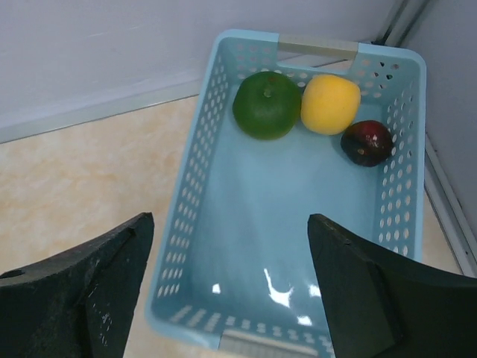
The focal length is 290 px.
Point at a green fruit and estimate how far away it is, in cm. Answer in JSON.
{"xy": [267, 102], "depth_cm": 30.6}
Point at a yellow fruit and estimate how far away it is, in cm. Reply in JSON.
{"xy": [332, 97], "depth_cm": 29.5}
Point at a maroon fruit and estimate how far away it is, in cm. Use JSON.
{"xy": [367, 141], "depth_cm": 29.6}
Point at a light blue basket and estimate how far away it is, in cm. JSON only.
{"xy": [234, 286], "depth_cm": 30.8}
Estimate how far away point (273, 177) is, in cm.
33.9
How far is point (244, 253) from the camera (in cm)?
31.7
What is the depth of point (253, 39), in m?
0.30
